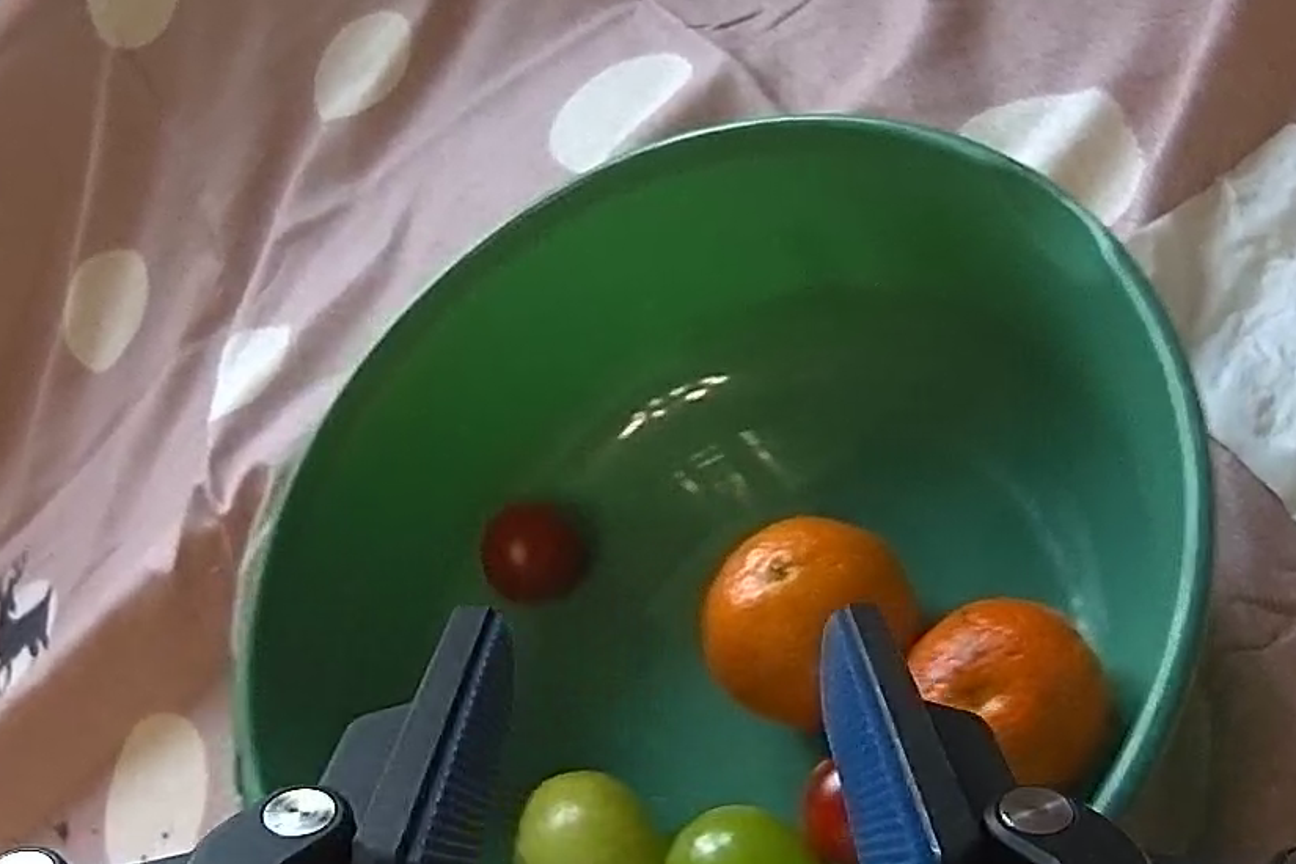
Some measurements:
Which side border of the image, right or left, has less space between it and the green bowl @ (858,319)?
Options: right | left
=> right
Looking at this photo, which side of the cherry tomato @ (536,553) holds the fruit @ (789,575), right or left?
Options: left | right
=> right
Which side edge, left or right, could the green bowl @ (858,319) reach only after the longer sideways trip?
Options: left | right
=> left
